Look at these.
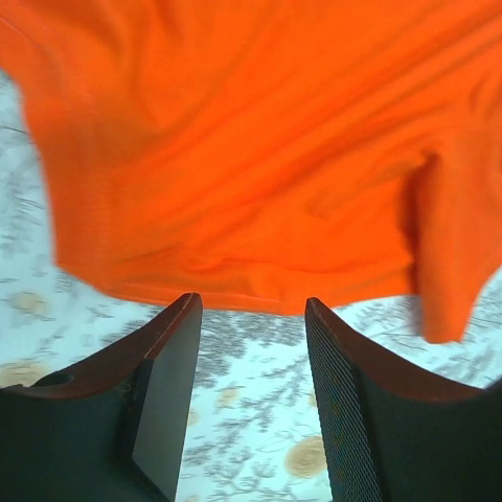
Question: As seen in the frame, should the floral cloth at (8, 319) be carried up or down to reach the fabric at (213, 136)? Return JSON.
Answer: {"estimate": "up"}

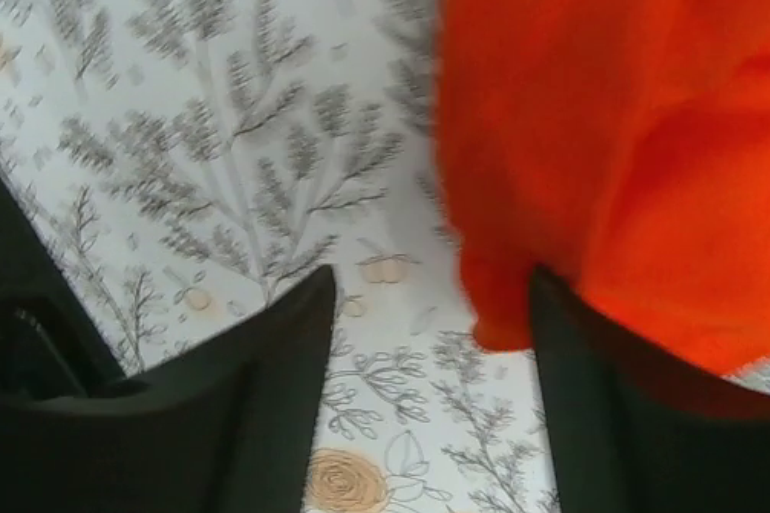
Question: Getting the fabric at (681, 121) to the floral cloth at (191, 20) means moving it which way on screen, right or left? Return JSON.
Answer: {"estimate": "left"}

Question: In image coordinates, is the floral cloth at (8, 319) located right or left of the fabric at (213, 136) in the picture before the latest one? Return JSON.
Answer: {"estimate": "left"}

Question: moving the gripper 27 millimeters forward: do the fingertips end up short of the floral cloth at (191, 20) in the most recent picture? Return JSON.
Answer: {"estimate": true}

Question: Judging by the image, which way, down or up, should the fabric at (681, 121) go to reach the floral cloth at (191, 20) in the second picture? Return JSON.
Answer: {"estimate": "up"}

